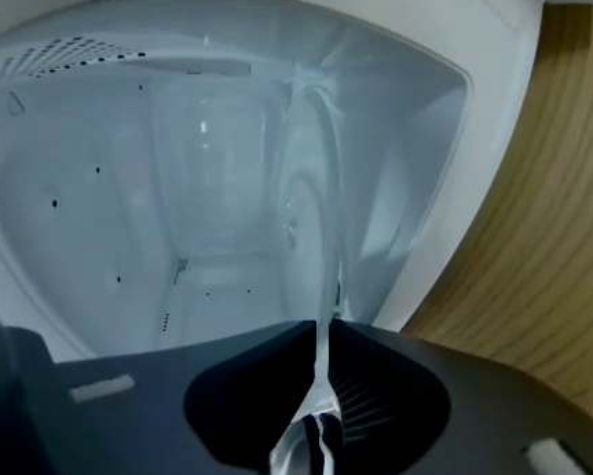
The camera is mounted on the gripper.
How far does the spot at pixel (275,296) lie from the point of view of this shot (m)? 0.316
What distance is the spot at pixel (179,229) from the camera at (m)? 0.306
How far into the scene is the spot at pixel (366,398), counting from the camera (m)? 0.075
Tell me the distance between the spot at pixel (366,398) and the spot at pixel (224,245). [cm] 31.2
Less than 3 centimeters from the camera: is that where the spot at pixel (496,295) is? no
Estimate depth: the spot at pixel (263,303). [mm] 309
